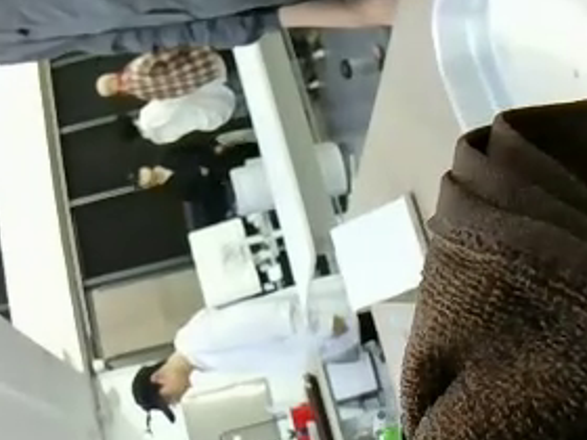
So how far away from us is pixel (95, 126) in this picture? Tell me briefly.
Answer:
Somewhere near 7.54 meters.
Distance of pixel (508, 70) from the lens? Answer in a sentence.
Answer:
The depth is 0.55 meters.
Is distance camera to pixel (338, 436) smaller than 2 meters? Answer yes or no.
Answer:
No.
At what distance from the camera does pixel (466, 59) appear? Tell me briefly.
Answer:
0.60 meters, roughly.
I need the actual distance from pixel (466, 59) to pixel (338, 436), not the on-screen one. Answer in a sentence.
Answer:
It comes to 2.06 meters.
